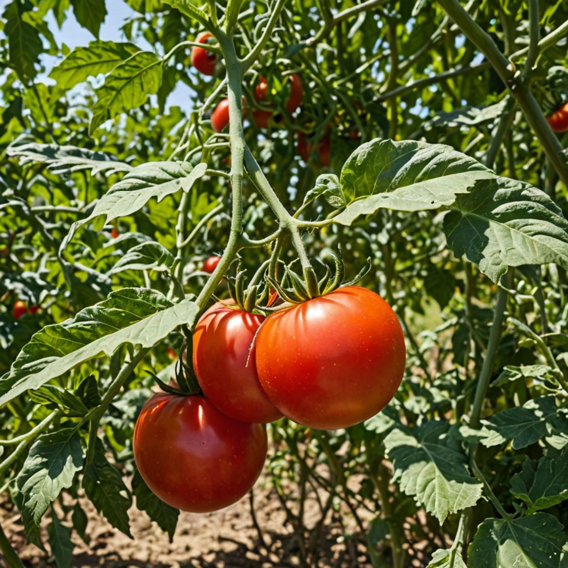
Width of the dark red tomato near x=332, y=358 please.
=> approximately 8.0 cm
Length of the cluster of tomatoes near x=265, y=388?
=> approximately 16.9 cm
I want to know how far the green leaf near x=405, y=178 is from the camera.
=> approximately 48.5 cm
